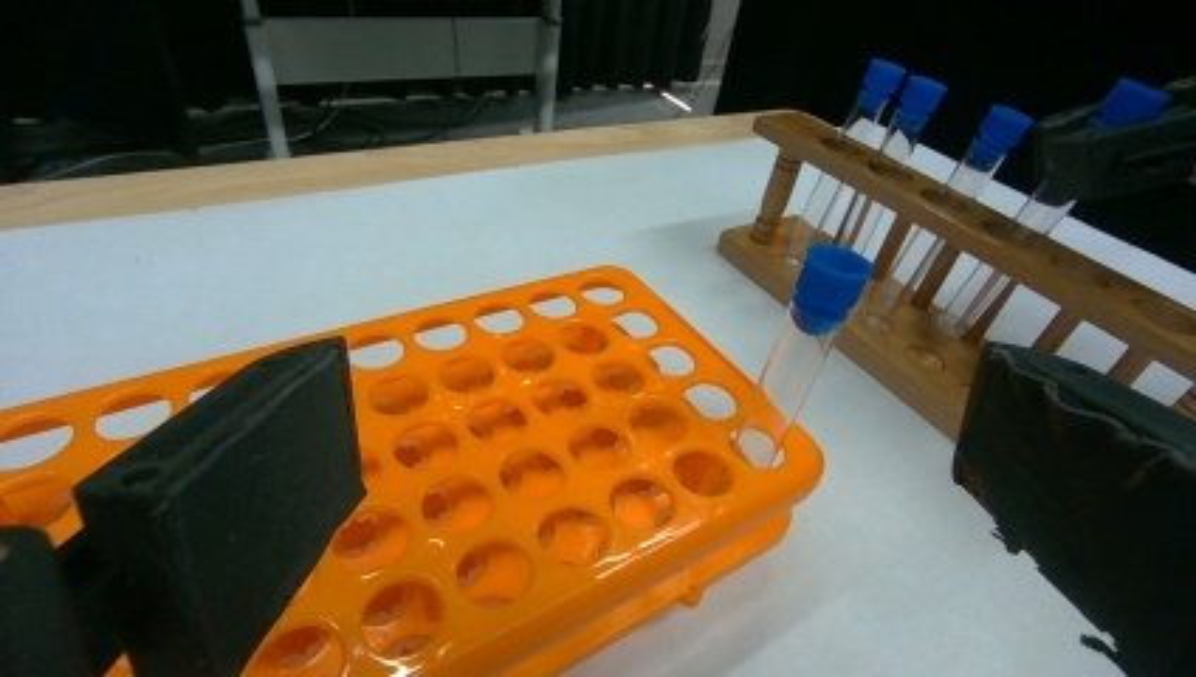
Which should a helper touch first if told to work through the objects from right to left in this photo, the blue-capped test tube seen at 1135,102 or the smooth matt blue plastic cap seen at 836,272?
=> the blue-capped test tube
Would the centre of the photo get closer to the blue-capped test tube if the blue-capped test tube were nudged slightly rightward?
=> no
If the centre marker had to be moved to sit on the smooth matt blue plastic cap seen at 836,272, should the marker go left or right?
=> right
